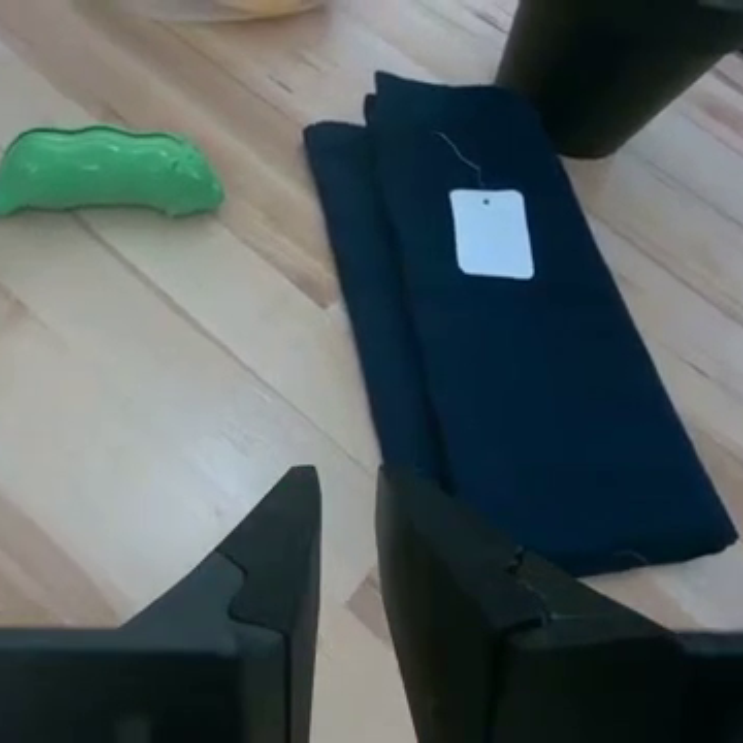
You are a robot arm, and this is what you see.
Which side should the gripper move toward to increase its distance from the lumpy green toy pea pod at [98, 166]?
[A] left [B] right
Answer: [B]
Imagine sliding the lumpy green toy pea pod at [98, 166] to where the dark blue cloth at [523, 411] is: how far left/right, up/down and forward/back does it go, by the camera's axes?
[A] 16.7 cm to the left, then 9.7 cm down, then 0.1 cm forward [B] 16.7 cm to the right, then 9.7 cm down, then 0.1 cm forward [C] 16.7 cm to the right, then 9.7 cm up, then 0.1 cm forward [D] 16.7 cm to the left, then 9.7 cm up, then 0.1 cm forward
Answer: [B]
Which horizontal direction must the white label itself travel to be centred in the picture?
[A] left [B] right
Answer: [A]
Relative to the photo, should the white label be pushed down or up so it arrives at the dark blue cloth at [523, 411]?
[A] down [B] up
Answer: [A]
